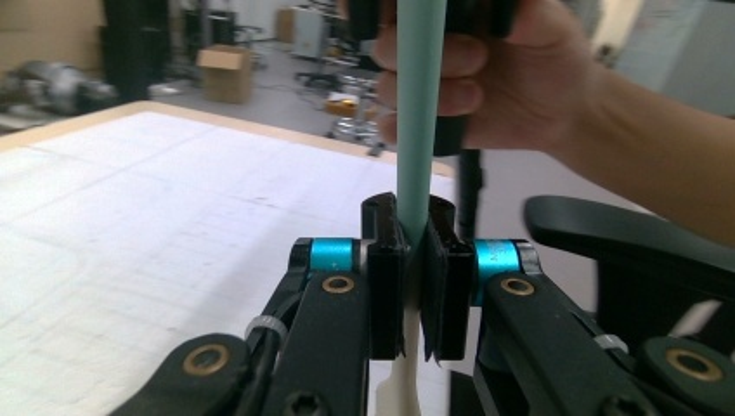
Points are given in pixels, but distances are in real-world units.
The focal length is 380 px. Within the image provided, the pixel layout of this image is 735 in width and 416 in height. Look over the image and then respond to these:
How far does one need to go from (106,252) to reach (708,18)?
3856 mm

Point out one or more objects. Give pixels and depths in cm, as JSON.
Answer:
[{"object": "mint-green utensil handle", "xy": [422, 111], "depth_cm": 7.9}]

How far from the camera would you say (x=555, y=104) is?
0.205 m

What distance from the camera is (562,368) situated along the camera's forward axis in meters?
0.052

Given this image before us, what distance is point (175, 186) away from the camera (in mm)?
408

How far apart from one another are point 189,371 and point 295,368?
1.5 centimetres

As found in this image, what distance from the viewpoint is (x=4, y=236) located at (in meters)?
0.299

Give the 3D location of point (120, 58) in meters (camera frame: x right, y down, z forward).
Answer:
(-0.816, -0.495, 1.232)

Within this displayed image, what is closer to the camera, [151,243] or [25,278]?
[25,278]

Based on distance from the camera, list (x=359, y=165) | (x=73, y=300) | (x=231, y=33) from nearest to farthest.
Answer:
(x=73, y=300) → (x=359, y=165) → (x=231, y=33)

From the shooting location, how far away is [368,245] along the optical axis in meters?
0.082

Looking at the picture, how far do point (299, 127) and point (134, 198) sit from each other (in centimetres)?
227.5

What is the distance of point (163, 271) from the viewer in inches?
11.47

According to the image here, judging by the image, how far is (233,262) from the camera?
0.313m

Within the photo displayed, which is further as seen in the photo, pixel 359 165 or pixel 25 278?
pixel 359 165

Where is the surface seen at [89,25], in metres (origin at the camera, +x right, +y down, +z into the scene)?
(-1.991, -1.307, 2.668)

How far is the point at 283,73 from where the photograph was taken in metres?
4.051

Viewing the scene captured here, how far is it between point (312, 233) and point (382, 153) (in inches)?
10.72
